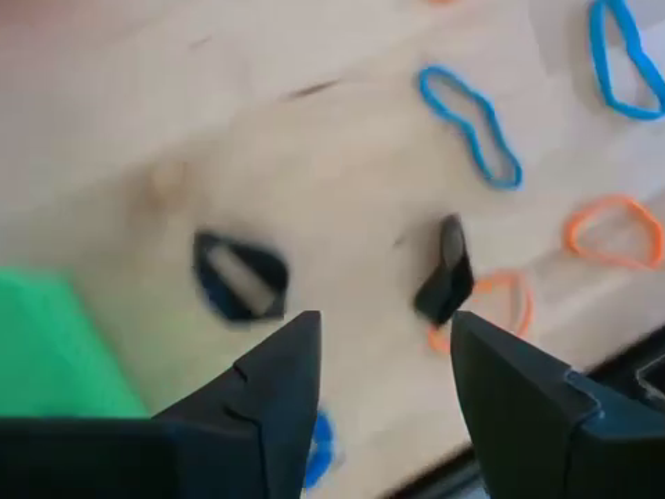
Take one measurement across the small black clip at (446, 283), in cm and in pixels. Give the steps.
Physical size ≈ 5.0 cm
Endpoints: (433, 322), (463, 236)
Size in pixels = √((463 - 433)² + (322 - 236)²) = 91 px
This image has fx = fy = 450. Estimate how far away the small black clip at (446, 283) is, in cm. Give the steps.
Depth = focal length · physical size / size in pixels = 450 · 5.0 / 91 = 24.7 cm
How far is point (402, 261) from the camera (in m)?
0.244
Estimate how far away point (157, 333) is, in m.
0.219
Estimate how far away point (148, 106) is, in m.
0.197
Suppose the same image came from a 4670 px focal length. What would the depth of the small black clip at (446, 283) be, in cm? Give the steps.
Depth = focal length · physical size / size in pixels = 4670 · 5.0 / 91 = 256.6 cm
